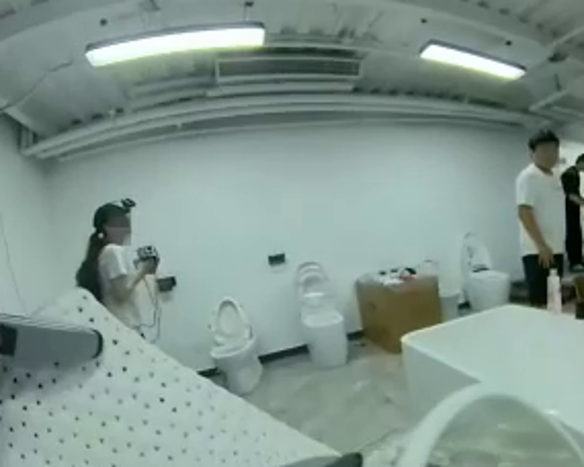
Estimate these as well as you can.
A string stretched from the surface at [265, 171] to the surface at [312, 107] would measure three feet.
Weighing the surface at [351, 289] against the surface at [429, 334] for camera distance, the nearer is the surface at [429, 334].
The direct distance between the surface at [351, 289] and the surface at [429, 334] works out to seven feet.
